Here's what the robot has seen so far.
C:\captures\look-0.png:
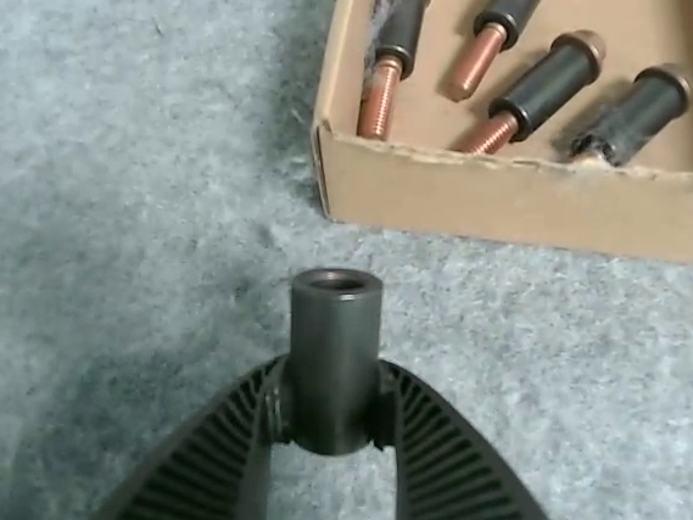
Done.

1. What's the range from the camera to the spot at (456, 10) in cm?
It's roughly 22.0 centimeters from the lens.
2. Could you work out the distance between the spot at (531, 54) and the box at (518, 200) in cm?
Roughly 8.8 centimeters.
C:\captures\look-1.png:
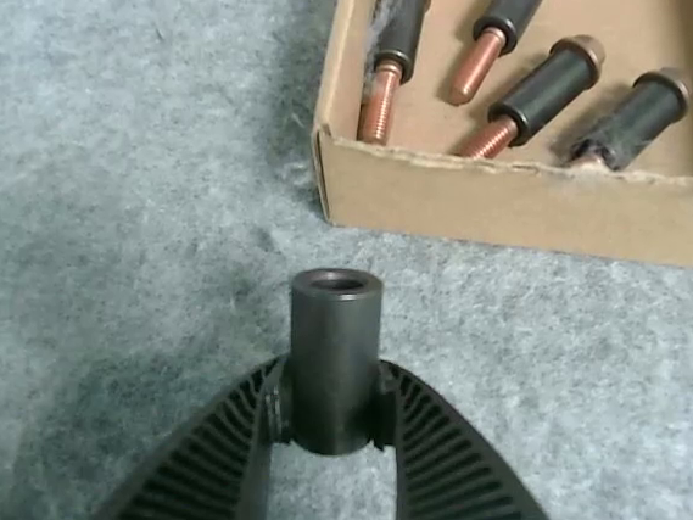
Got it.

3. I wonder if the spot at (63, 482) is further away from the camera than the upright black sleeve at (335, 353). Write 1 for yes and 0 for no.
1
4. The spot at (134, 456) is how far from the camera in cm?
Looks like 15.2 centimeters.
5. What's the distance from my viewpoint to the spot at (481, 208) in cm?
Somewhere near 15.7 centimeters.
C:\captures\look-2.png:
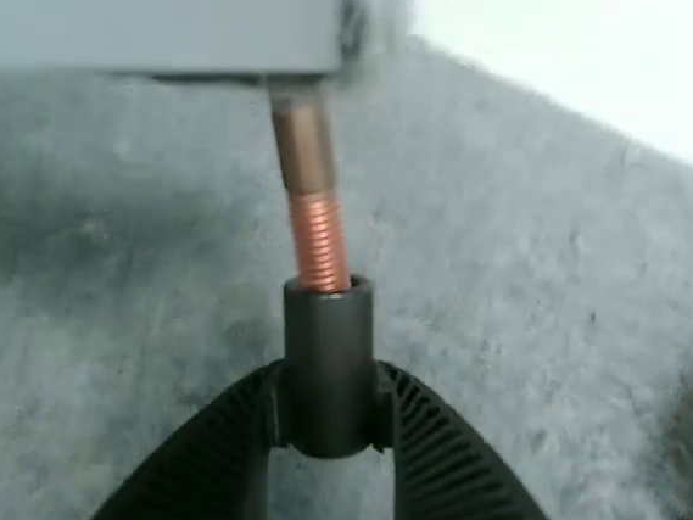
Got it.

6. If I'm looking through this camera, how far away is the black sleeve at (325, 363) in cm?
It's about 10.8 centimeters away.
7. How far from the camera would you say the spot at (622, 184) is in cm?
Roughly 36.8 centimeters from the viewpoint.
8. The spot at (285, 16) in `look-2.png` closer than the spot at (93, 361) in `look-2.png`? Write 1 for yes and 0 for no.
1
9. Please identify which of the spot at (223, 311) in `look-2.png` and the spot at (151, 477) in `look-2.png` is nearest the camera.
Closer: the spot at (151, 477) in `look-2.png`
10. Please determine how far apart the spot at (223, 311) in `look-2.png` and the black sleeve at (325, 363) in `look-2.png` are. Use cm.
About 14.5 centimeters, straight-line.
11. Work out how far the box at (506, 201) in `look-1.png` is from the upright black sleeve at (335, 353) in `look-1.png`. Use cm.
They're about 7.4 centimeters apart.
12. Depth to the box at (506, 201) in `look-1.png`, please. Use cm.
It's roughly 15.1 centimeters from the lens.
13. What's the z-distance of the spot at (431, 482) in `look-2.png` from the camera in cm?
8.8 centimeters, roughly.
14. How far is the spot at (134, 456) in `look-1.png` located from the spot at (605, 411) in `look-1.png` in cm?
13.2 centimeters or so.
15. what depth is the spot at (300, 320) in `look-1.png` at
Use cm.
10.7 centimeters or so.
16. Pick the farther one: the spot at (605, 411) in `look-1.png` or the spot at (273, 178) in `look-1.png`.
I think the spot at (273, 178) in `look-1.png`.
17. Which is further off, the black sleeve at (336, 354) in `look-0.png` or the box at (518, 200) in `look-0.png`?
The box is further away.
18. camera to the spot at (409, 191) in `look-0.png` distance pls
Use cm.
The spot at (409, 191) in `look-0.png` sits about 15.5 centimeters away.
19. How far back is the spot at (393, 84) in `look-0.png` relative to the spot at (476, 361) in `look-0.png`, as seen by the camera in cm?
Around 3.4 centimeters, I think.
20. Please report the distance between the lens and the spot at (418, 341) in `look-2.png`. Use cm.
Roughly 24.6 centimeters.
